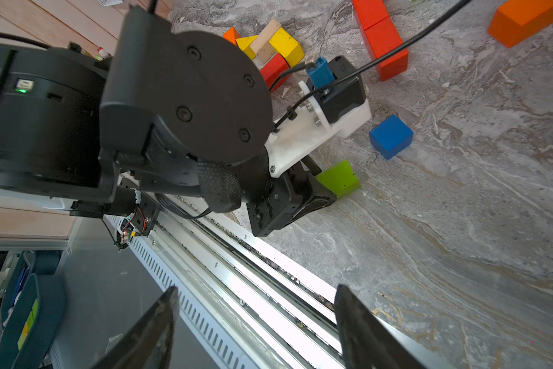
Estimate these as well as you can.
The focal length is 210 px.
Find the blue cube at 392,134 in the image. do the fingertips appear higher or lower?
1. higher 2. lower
2
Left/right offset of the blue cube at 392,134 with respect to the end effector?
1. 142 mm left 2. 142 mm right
2
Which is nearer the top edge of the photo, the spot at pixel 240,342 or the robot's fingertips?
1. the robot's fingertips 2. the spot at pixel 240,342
1
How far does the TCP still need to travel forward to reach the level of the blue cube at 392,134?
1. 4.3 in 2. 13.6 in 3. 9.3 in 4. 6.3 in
4
